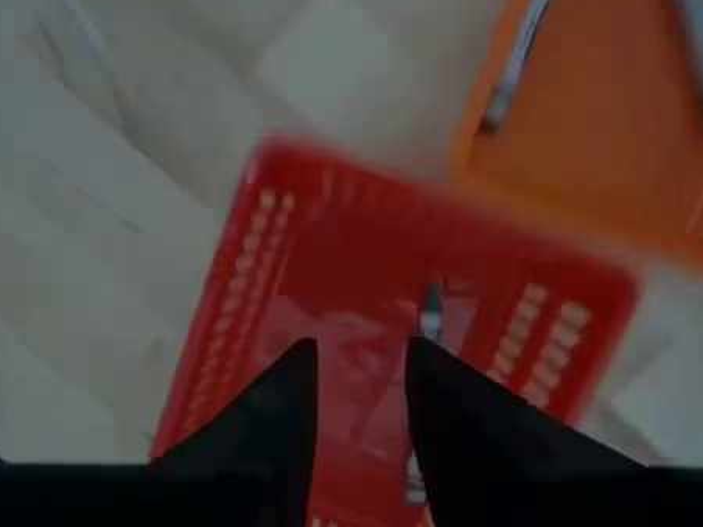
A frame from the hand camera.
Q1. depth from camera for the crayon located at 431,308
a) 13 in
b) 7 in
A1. b)

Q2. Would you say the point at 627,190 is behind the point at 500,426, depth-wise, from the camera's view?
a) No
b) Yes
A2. b)

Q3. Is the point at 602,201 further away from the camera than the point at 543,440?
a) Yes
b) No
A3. a)

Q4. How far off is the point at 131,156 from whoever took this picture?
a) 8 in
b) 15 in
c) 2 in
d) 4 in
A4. a)

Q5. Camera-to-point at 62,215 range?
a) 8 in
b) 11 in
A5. a)

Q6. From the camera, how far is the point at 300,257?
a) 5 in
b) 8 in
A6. b)

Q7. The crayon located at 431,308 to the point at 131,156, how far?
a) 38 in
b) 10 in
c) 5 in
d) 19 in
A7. c)

